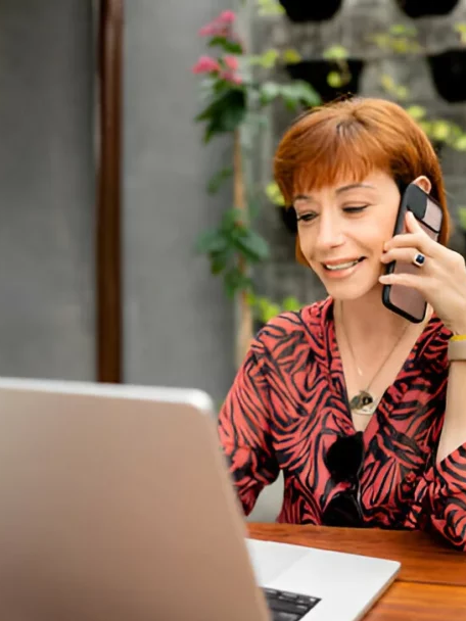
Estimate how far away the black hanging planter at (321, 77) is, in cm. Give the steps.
Edges: (285, 69), (364, 67)
Actual size ≈ 26.1 cm
Size in the image = √((364 - 285)² + (69 - 67)²) = 79 px
Focal length ≈ 790 px
Depth = focal length · actual size / size in the image = 790 · 26.1 / 79 = 261.0 cm
